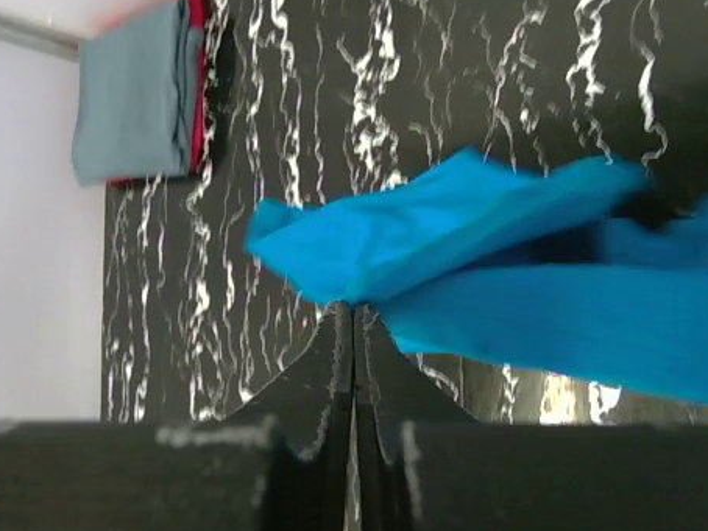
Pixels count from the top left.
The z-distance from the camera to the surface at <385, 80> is fifty-eight centimetres.
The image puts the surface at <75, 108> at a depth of ninety-three centimetres.
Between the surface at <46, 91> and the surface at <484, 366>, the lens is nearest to the surface at <484, 366>.
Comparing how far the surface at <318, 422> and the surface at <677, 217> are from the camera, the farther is the surface at <677, 217>.
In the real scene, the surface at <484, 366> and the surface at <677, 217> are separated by nineteen centimetres, point to point.
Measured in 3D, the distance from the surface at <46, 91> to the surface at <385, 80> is fifty-nine centimetres.
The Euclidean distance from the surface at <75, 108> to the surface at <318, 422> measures ninety-eight centimetres.
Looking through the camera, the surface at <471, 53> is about fifty-two centimetres away.
